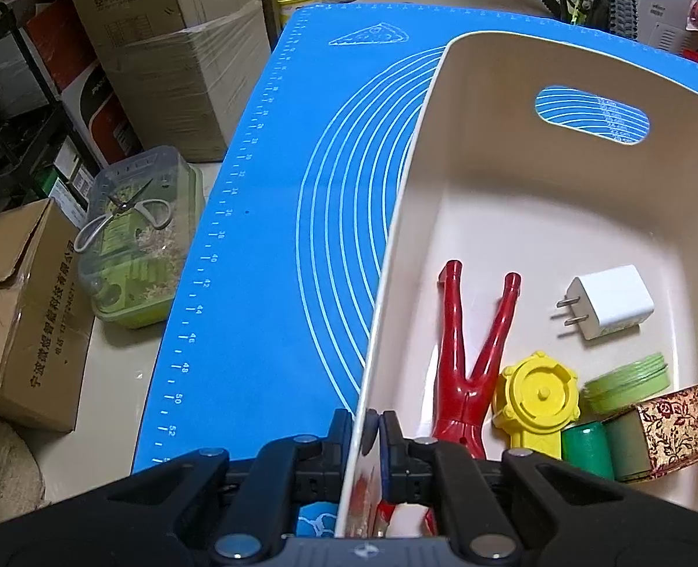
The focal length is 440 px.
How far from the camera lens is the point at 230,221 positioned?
0.31 meters

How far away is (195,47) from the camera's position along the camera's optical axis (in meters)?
0.73

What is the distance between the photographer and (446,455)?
3.59 inches

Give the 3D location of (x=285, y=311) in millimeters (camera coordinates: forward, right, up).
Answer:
(266, -39, -17)

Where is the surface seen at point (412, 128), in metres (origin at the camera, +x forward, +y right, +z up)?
(0.347, 0.052, 0.130)

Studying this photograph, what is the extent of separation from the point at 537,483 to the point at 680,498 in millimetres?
206

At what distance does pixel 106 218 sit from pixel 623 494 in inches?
32.72

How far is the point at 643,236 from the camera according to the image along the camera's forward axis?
27.1 cm

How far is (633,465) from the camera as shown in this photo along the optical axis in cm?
15.7

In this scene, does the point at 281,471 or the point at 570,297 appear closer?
the point at 281,471

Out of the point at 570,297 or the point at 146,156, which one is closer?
the point at 570,297

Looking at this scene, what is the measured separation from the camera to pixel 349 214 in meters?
0.30

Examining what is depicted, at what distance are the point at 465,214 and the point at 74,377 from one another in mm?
779

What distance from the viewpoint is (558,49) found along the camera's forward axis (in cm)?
21.3

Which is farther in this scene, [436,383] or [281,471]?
[436,383]

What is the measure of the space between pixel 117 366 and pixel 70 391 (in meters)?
0.11

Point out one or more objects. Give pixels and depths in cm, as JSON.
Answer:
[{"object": "floral red-gold box", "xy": [681, 428], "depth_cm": 15.1}, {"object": "green cylinder", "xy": [591, 449], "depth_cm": 17.9}, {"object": "white charger plug", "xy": [608, 300], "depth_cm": 22.4}, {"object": "blue mat", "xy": [274, 228], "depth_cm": 30.1}, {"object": "green tin", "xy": [629, 382], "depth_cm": 18.0}, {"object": "cream plastic bin", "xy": [570, 77], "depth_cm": 22.4}]

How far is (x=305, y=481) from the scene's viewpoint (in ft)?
0.31
